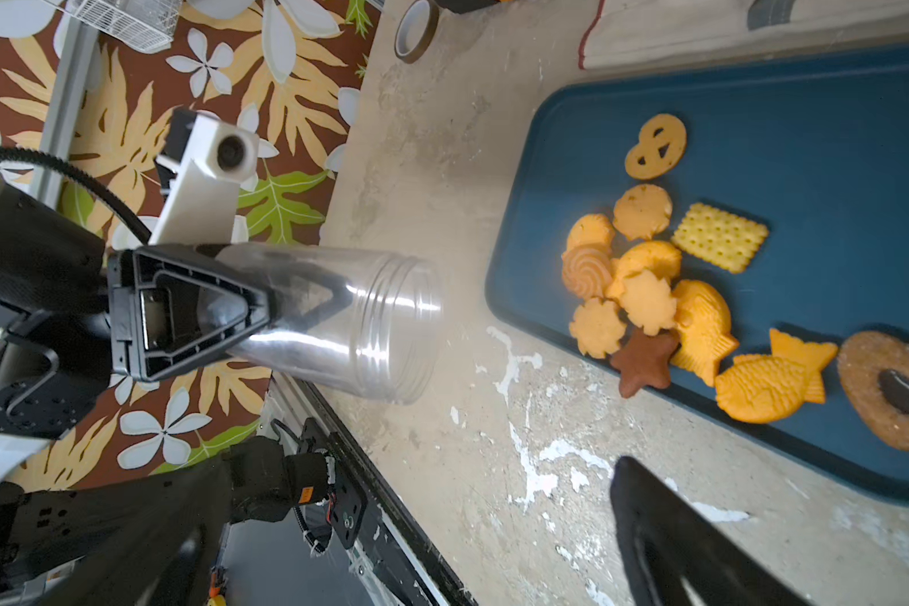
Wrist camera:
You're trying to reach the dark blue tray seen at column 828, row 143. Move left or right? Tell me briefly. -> Pretty sure it's right.
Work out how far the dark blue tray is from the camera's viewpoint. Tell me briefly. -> Roughly 23 centimetres.
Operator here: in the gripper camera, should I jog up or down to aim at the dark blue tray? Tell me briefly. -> Go up.
